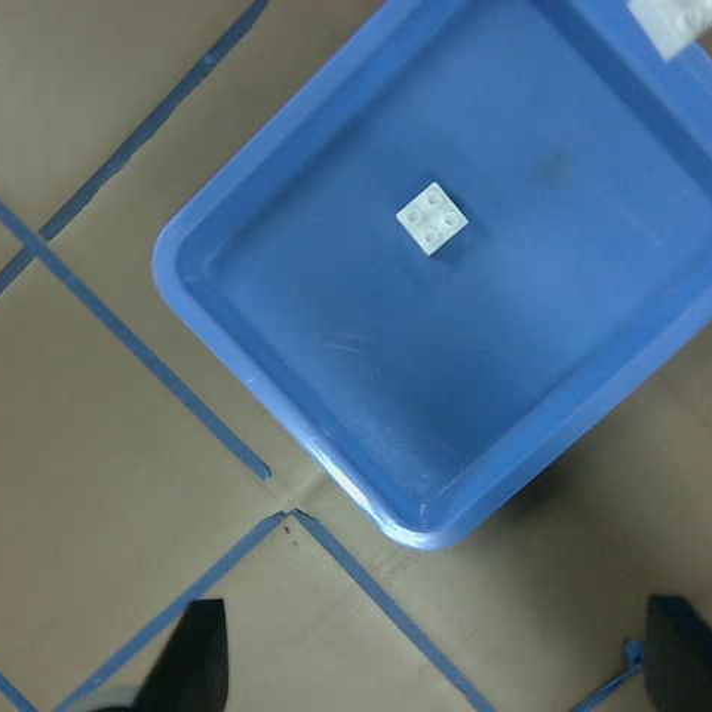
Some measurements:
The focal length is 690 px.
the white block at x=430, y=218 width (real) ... 3.2 centimetres
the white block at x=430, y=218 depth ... 42.0 centimetres
